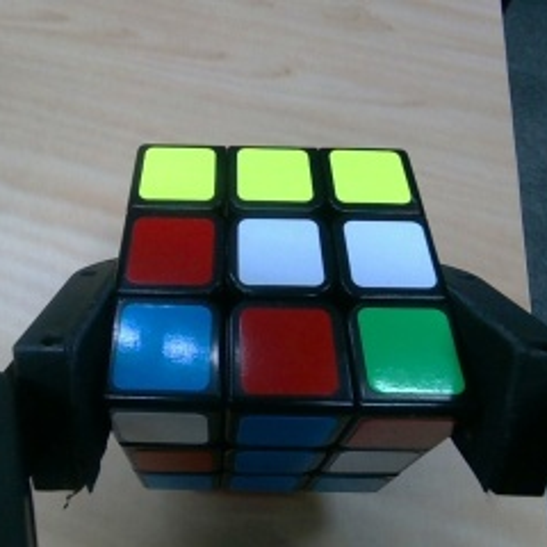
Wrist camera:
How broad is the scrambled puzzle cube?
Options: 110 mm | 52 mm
52 mm
